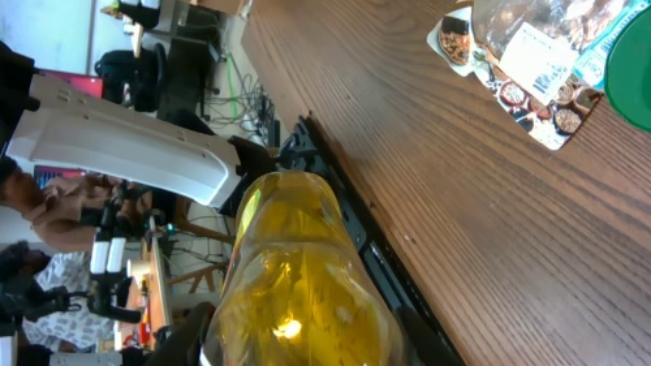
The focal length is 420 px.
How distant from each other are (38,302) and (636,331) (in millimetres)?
1080

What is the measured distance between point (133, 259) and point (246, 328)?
6.106ft

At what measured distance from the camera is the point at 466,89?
39.5 centimetres

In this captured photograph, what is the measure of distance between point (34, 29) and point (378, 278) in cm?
392.5

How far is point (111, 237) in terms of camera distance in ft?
5.41

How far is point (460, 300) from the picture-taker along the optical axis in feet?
1.26

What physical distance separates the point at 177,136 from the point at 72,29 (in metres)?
3.74

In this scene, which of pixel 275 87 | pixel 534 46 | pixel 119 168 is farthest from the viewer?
pixel 275 87

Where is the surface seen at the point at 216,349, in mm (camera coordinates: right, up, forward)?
(-21, -32, 81)

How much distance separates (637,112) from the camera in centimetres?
20.1

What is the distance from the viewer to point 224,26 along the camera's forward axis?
11.158 feet

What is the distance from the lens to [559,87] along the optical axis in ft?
0.97

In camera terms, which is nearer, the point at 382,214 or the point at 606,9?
the point at 606,9

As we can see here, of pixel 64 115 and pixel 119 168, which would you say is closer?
pixel 64 115

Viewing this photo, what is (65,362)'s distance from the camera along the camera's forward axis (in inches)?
45.74

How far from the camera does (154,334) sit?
141.0 cm

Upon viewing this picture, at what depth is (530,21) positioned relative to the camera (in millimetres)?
305

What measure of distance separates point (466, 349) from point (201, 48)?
3.55 meters

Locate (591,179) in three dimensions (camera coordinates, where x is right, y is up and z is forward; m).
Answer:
(0.186, 0.003, 0.296)

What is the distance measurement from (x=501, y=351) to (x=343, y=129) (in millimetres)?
328

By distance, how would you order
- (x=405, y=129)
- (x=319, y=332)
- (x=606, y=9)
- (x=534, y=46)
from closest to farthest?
(x=319, y=332)
(x=606, y=9)
(x=534, y=46)
(x=405, y=129)

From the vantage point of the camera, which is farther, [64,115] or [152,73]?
[152,73]

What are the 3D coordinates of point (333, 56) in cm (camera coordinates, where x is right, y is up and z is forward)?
(1.2, 18.2, 60.3)
